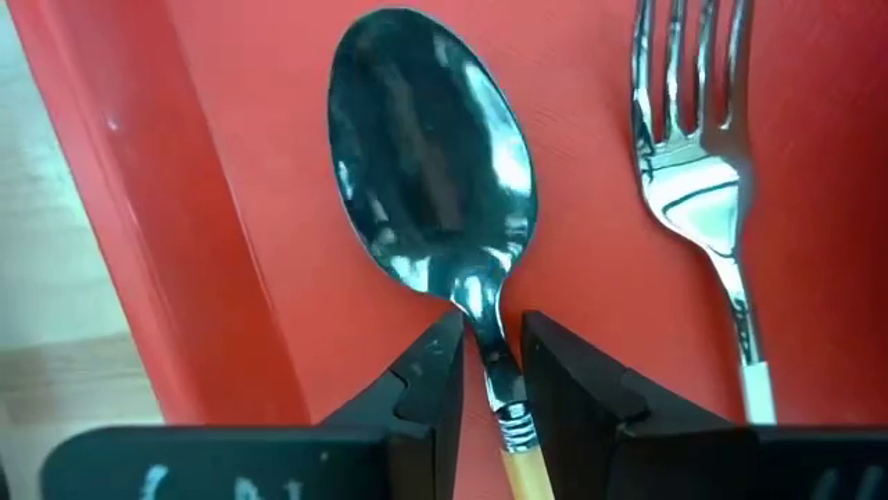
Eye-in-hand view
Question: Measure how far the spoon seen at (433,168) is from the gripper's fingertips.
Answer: 0.042 m

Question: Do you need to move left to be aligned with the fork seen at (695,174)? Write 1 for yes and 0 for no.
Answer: 0

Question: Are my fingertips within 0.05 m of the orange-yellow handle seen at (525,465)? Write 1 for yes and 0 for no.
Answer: 1

